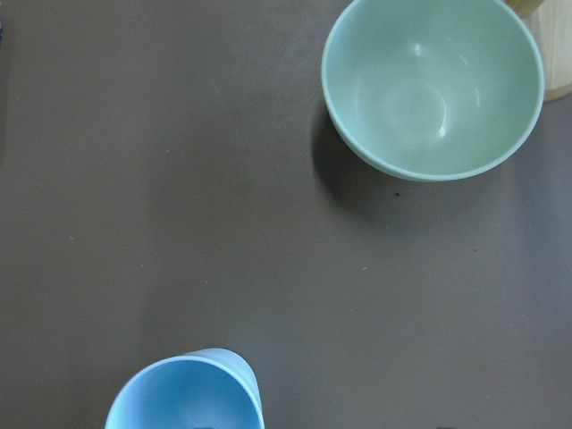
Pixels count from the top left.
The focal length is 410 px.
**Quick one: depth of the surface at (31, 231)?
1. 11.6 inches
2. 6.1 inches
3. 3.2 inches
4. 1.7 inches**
1

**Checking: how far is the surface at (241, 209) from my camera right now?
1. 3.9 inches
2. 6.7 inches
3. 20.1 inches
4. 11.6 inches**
4

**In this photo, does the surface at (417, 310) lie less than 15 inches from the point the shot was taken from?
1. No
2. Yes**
2

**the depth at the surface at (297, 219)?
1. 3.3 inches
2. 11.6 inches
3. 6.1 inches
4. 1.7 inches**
2

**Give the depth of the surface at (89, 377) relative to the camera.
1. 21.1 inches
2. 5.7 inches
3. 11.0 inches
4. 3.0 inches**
3

